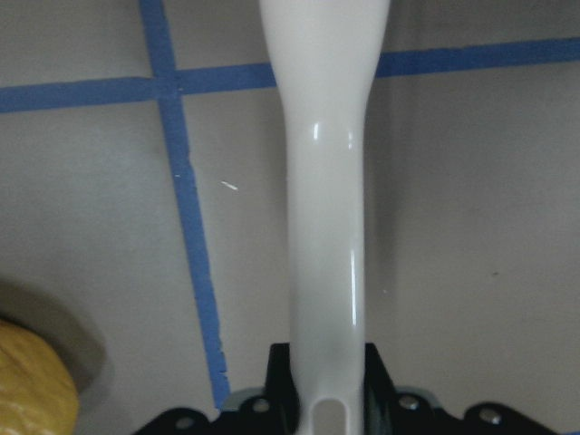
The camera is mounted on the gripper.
**what depth is the point at 160,211 at
(A) 31 centimeters (B) 19 centimeters**
(B)

**Depth of the point at 280,246 from the viewer?
(A) 20 centimeters (B) 10 centimeters**
(A)

**Let me know the depth of the point at 181,180.
(A) 18 centimeters (B) 10 centimeters**
(A)

